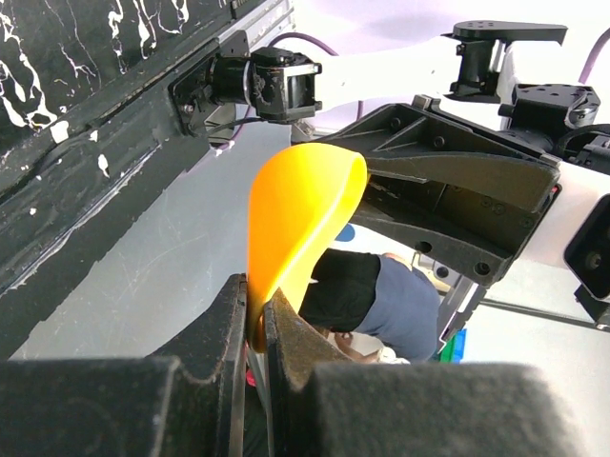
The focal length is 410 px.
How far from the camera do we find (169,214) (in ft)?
1.731

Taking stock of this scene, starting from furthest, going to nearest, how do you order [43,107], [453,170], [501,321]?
[501,321] > [43,107] > [453,170]

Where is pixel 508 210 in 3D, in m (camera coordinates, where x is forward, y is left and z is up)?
(0.226, -0.105, 0.009)

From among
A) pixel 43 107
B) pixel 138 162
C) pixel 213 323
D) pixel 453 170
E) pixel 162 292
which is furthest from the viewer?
pixel 162 292

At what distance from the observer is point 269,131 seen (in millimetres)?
771

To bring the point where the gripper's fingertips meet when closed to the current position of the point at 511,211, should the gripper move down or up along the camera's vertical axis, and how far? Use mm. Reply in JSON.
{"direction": "up", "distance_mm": 28}

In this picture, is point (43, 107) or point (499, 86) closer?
point (43, 107)

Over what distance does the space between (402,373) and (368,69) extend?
52.8cm

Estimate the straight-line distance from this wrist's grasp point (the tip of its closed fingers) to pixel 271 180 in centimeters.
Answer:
4.1

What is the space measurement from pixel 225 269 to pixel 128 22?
421mm

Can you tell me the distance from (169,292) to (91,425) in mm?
565

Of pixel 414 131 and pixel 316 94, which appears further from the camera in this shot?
pixel 316 94

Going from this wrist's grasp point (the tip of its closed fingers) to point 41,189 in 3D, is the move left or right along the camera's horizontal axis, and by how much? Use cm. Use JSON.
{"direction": "left", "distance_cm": 21.8}

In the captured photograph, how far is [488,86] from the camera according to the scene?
21.40 inches

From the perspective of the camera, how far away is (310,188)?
152 millimetres

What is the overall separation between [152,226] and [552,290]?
11.435ft

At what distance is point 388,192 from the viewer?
248 mm

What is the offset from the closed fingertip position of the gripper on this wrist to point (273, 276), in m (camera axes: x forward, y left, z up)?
(-0.023, -0.009, 0.005)

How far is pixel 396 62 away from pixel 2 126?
438 millimetres

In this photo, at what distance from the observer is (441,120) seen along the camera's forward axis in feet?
0.736

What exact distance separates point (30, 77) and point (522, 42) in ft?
1.737

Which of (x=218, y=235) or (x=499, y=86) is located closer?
(x=499, y=86)

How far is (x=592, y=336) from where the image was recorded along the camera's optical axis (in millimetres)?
3070

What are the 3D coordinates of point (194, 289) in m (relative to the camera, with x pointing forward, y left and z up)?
(0.628, 0.172, -0.096)

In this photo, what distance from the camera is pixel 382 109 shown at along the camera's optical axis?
0.240 m

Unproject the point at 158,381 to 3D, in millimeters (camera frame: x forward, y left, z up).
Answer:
(31, 11, -12)

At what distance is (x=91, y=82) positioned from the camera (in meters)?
0.374
